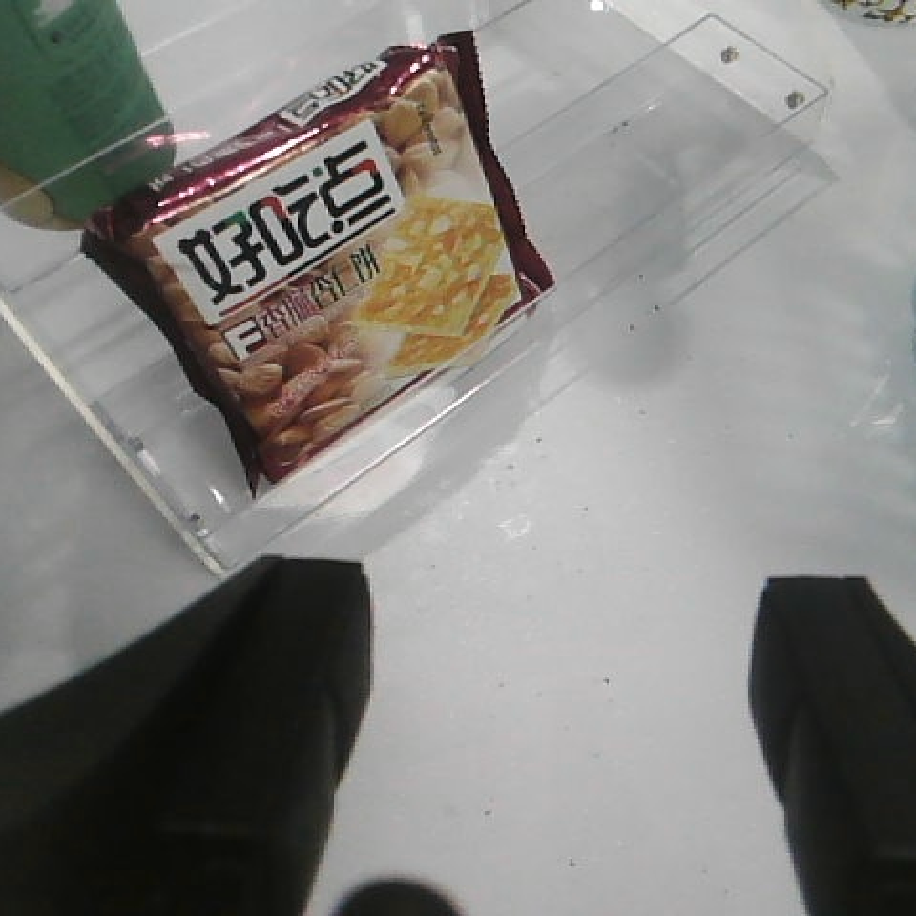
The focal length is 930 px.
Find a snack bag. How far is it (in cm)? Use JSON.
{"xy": [336, 256], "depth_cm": 32.1}
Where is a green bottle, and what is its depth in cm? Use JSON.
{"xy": [58, 90], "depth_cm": 27.3}
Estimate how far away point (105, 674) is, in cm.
8.4
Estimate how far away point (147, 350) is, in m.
0.411
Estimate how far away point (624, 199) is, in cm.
45.6
